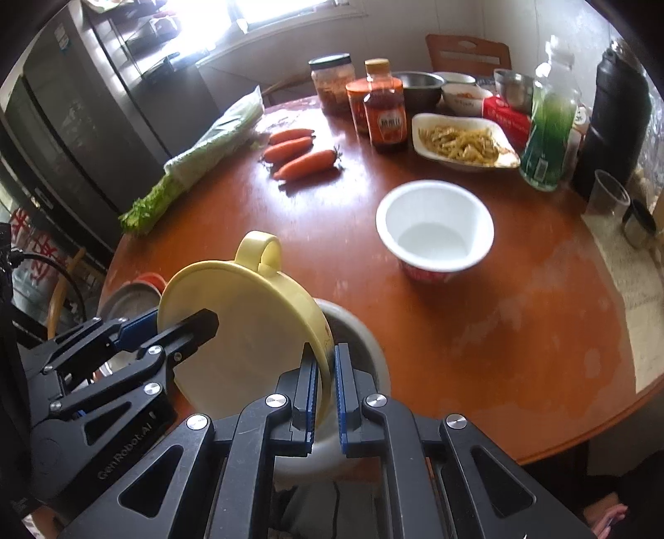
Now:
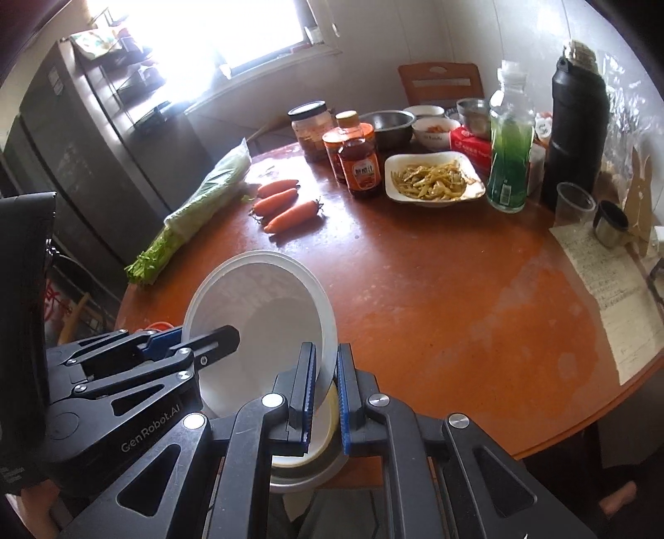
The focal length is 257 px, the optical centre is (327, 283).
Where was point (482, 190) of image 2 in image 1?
[517, 160]
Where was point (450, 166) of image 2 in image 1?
[482, 133]
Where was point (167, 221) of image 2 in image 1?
[167, 166]
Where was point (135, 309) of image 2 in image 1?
[128, 260]
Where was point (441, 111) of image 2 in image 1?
[472, 80]
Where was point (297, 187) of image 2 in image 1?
[312, 137]
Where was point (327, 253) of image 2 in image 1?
[344, 205]
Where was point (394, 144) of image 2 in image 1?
[419, 106]
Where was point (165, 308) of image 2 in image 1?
[158, 259]
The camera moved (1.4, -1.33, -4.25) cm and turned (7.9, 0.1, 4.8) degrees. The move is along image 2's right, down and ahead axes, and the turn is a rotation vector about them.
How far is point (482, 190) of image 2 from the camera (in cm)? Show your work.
Same point in image 1: (517, 160)
Lens distortion: too large to triangulate
Estimated depth ≈ 31.8 cm
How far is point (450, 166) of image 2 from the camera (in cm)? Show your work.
Same point in image 1: (482, 133)
Lens distortion: too large to triangulate
Estimated depth ≈ 38.9 cm
